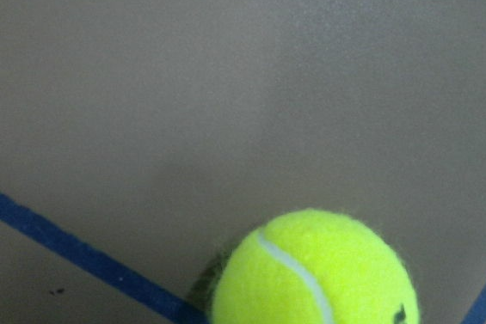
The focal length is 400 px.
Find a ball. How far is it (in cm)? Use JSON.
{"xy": [312, 274], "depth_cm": 11.2}
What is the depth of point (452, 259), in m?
0.17
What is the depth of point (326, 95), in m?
0.17
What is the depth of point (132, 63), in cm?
15.7
